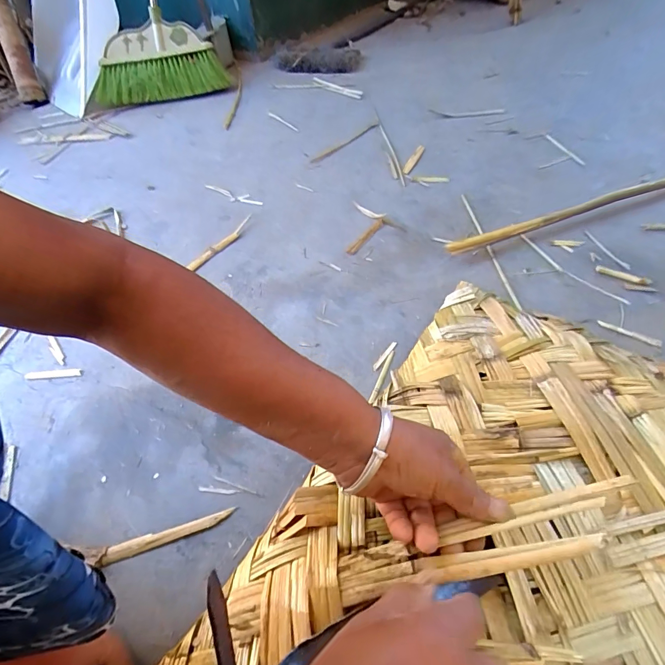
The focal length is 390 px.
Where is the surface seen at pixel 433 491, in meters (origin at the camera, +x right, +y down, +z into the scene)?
(0.070, 0.110, 0.274)

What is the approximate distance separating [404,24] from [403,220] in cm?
117.6

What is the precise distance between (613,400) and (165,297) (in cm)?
42.6

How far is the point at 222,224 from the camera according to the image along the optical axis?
0.699 metres

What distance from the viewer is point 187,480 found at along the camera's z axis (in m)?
0.408

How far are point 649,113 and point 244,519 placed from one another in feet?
3.936

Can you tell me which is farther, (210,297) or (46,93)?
(46,93)

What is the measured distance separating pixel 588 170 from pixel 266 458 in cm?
73.9

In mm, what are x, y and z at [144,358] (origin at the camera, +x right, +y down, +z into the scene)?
(-127, 18, 266)

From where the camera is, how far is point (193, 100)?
3.499 ft

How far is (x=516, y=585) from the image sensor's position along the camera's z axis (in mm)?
315

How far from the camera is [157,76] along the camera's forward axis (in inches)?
41.08

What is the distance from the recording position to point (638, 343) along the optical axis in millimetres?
468

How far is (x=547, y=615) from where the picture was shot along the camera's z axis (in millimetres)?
309

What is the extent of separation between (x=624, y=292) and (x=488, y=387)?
0.884ft

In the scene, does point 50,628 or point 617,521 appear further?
point 617,521

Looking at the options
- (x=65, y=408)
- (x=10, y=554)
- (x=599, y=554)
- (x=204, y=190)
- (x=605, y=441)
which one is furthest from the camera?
(x=204, y=190)

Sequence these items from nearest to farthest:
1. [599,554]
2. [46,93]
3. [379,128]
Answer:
[599,554], [379,128], [46,93]

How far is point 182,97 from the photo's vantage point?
3.520 ft

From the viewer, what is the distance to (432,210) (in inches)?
25.71

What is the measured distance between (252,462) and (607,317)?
0.463 meters

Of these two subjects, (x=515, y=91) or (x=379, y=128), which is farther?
(x=515, y=91)

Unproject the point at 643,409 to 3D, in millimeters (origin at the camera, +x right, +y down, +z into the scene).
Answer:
(305, 76, 387)
